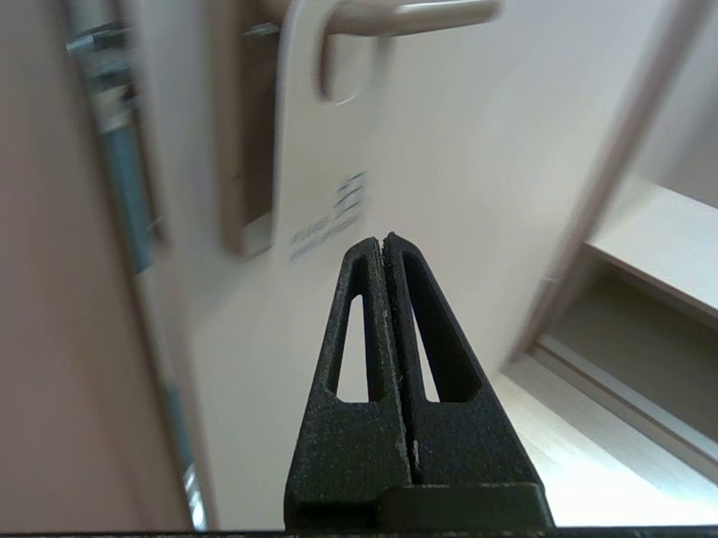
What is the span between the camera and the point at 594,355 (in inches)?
53.24

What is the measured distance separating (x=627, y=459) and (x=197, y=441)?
1101 mm

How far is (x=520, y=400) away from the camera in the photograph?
127.9 centimetres

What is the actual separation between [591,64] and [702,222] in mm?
858

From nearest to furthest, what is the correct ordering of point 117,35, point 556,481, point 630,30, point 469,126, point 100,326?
point 117,35, point 100,326, point 469,126, point 630,30, point 556,481

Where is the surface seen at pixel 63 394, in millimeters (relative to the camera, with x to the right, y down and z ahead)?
(-259, 110, 411)

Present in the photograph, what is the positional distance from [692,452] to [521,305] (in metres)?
0.54

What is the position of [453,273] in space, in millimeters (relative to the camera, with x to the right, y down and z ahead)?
(136, 7, 709)

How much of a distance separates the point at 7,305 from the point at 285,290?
0.21m

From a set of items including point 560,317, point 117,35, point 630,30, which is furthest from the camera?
point 560,317

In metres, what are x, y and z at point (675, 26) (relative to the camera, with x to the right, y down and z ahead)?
(0.535, -0.410, 0.841)

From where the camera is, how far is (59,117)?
27.6 centimetres

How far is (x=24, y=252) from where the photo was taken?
12.78 inches

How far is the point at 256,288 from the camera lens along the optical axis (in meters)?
0.41

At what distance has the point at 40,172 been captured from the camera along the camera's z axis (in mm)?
301

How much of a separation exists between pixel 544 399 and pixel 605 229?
1.514 feet

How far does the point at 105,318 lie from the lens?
39.0cm

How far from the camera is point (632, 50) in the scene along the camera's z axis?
2.525 feet

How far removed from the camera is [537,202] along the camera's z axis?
821 mm

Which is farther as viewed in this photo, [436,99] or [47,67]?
[436,99]

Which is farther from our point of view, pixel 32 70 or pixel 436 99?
pixel 436 99

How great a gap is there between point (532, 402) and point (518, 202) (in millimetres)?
720

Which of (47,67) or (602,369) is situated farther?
(602,369)
